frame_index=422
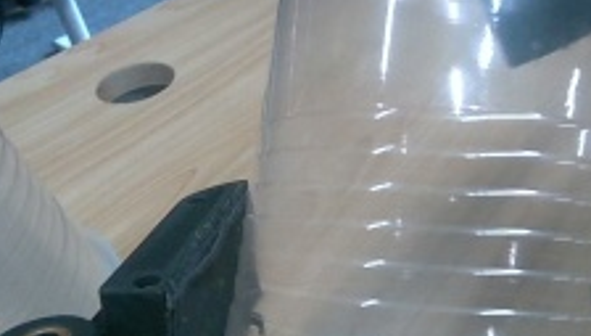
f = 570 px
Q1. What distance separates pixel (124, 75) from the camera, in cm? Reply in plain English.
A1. About 41 centimetres from the camera.

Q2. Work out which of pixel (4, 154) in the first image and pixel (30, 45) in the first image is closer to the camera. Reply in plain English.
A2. Pixel (4, 154) in the first image, I think.

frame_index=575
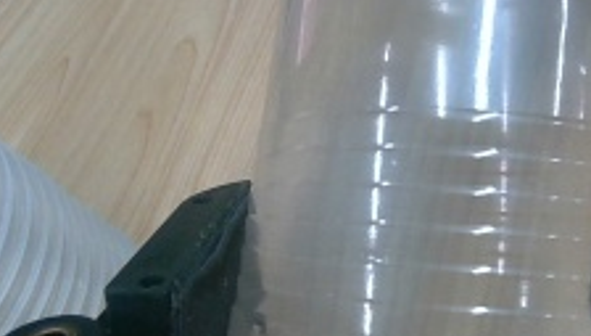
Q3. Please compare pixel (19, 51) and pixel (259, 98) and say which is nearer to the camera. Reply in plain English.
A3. That would be pixel (259, 98).

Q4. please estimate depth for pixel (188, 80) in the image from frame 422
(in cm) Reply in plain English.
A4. 38 centimetres from the camera.

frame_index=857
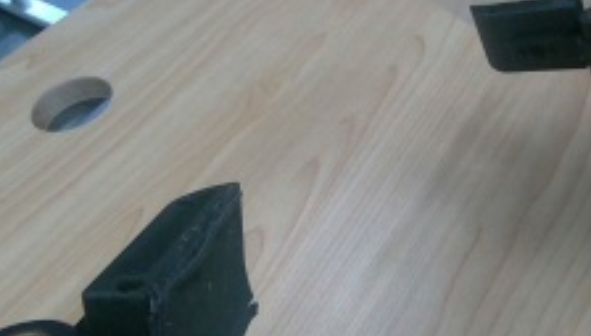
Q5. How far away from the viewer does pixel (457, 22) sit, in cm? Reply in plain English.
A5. Looks like 36 centimetres.

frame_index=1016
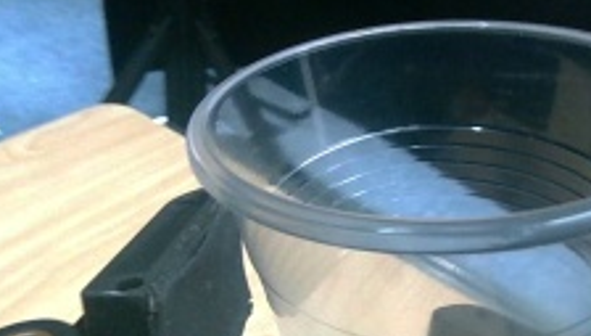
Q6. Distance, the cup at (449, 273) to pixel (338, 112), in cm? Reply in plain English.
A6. Roughly 7 centimetres.

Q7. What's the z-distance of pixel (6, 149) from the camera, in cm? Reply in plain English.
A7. It's 43 centimetres away.

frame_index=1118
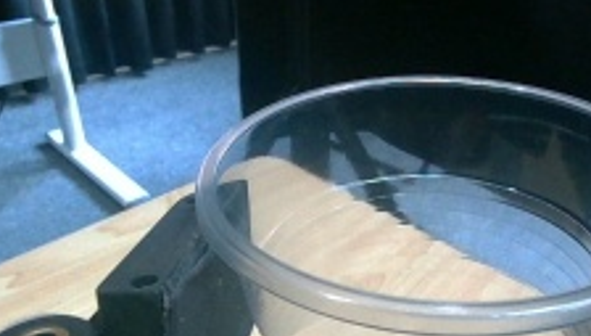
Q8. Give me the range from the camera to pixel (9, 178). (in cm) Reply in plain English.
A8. Roughly 167 centimetres from the viewpoint.

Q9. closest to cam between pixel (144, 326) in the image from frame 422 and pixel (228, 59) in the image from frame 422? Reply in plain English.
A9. It looks like pixel (144, 326) in the image from frame 422 is nearer.

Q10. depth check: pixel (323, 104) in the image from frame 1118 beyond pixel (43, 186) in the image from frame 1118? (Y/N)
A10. N.

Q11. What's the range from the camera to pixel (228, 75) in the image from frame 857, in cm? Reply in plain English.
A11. Roughly 37 centimetres from the viewpoint.

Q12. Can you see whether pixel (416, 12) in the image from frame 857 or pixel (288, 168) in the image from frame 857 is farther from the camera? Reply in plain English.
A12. It's pixel (416, 12) in the image from frame 857.

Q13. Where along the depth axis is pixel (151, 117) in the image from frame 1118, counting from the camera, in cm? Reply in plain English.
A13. 198 centimetres or so.

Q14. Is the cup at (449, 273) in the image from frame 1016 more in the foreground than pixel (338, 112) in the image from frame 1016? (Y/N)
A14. Y.

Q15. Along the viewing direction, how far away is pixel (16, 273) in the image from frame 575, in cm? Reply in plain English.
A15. Pixel (16, 273) in the image from frame 575 sits about 12 centimetres away.

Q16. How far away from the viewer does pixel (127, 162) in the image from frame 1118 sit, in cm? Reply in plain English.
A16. That's 172 centimetres.

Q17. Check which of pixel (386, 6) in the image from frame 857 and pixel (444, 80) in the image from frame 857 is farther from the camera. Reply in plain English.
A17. Pixel (386, 6) in the image from frame 857 lies farther out.

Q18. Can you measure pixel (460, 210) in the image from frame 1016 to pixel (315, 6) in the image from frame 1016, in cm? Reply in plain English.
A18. 125 centimetres

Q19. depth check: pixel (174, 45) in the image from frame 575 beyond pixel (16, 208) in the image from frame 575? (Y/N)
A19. Y.

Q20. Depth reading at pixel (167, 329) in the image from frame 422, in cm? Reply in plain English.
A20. 7 centimetres or so.

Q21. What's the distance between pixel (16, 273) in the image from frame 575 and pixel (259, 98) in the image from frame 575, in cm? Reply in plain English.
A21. Roughly 14 centimetres in a straight line.

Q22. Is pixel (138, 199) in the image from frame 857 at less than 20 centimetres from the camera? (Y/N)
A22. N.

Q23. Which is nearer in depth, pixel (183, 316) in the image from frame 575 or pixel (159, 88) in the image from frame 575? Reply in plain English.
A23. Pixel (183, 316) in the image from frame 575 is closer.

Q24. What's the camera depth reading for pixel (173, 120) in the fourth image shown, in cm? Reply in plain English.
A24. I'd estimate 151 centimetres.

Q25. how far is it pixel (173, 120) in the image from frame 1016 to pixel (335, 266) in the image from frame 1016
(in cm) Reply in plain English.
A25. Around 148 centimetres, point to point.

